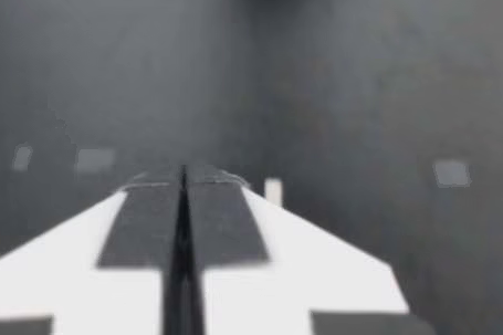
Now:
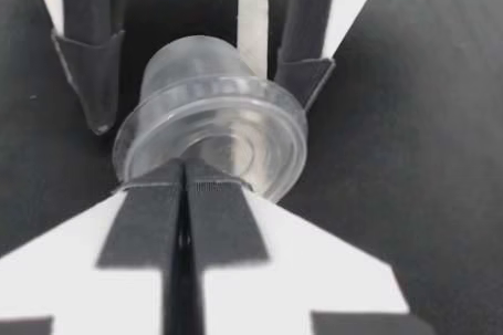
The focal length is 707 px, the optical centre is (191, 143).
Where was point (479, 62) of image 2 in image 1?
[392, 247]
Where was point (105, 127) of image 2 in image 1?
hidden
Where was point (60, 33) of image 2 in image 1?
hidden
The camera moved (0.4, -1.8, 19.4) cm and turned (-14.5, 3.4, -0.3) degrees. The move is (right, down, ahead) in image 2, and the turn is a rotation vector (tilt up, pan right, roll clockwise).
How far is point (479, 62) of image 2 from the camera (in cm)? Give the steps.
Same point in image 1: (392, 247)
Lens distortion: small
Without the rotation = (392, 247) rotated by (14.5, -3.4, 0.3) degrees = (346, 68)
Disparity in x = 346 − 479 = -133 px
Pixels from centre = 346 − 191 = 155 px
Depth = (focal length × move right − pixels from centre × move ahead) / disparity = (707 × 0.4 − 155 × 19.4) / (-133) = (282.8 − 3007) / (-133) = -2724.2 / (-133) = 20.5 cm
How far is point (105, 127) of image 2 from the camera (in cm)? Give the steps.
Same point in image 1: hidden, so can't triangulate
Depth by eye ≈ 17.8 cm
